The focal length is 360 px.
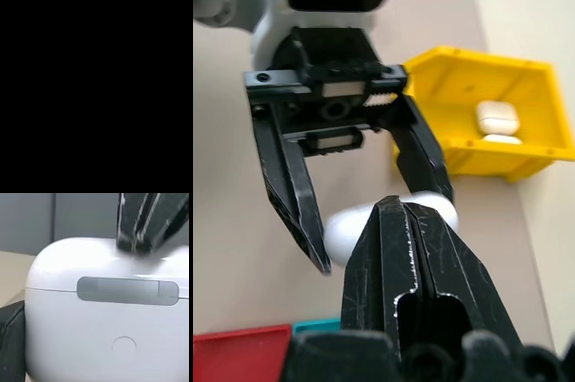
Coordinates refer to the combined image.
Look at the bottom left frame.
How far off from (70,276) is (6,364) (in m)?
0.027

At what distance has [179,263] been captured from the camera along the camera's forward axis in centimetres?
8.8

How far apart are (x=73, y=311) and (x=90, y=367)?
0.047ft

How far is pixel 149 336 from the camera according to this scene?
0.088 meters

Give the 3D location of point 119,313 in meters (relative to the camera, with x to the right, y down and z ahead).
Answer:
(0.006, 0.006, 0.089)

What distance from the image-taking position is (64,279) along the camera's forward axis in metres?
0.089

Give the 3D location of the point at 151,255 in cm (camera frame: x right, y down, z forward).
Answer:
(1.4, -0.8, 8.9)

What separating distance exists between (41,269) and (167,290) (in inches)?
1.24

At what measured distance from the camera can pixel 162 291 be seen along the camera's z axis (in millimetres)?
88

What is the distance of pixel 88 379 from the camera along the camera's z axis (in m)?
0.089

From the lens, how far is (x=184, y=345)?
8.8cm

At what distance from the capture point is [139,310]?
3.47 inches

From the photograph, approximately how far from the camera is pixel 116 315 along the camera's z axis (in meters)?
0.089

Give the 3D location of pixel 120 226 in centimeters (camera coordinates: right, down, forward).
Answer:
(0.6, -1.5, 8.8)

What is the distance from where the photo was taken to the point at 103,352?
88 millimetres
